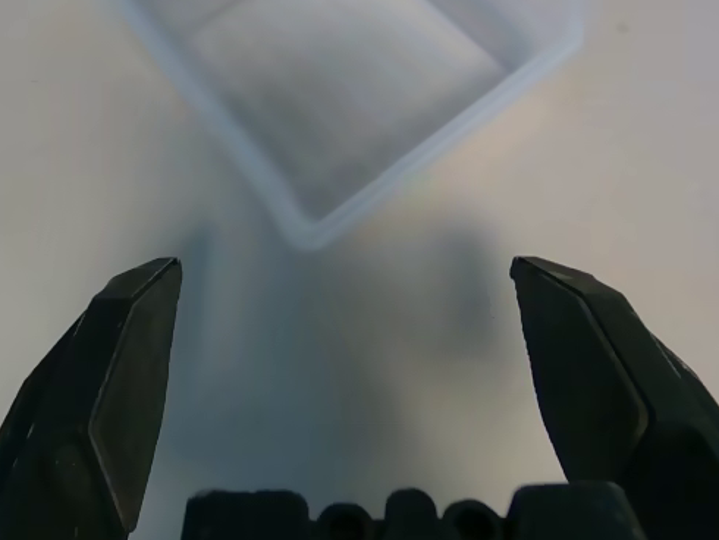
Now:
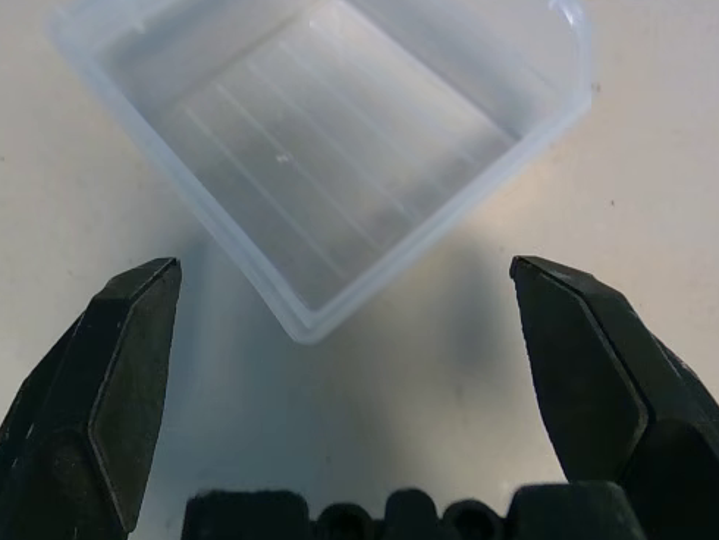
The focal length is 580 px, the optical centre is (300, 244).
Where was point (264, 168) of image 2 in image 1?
[275, 93]
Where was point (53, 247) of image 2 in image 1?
[80, 161]
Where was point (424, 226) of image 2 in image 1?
[419, 148]
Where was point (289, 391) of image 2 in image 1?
[291, 290]
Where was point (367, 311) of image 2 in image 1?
[364, 223]
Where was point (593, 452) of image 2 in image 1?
on the gripper
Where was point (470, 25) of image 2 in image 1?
out of view
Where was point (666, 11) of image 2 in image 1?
out of view
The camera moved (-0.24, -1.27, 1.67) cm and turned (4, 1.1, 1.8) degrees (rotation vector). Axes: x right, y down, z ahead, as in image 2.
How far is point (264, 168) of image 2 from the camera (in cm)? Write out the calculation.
Match in image 1: (275, 93)
Lens distortion: small
With the camera's turn undone = (275, 93) rotated by (-4, -1.1, -1.8) degrees = (260, 136)
Disparity in y = 136 - 168 = -32 px
Pixels from centre = 136 - 244 = -108 px
Depth = (focal length · move down - pixels from centre · move ahead) / disparity = (580 · (-1.27) - (-108) · 1.67) / (-32) = (-736.6 - (-180.36)) / (-32) = -556.24 / (-32) = 17.4 cm
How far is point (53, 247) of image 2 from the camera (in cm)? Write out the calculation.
Match in image 1: (80, 161)
Lens distortion: small
With the camera's turn undone = (80, 161) rotated by (-4, -1.1, -1.8) degrees = (67, 209)
Disparity in y = 209 - 247 = -38 px
Pixels from centre = 209 - 244 = -35 px
Depth = (focal length · move down - pixels from centre · move ahead) / disparity = (580 · (-1.27) - (-35) · 1.67) / (-38) = (-736.6 - (-58.45)) / (-38) = -678.15 / (-38) = 17.8 cm
